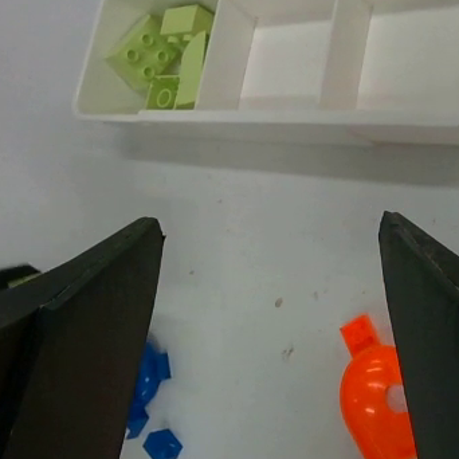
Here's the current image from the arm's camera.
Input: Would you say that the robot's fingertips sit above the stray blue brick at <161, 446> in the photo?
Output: Yes
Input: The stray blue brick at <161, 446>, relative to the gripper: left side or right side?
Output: Left
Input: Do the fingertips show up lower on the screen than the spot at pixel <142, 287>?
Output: No
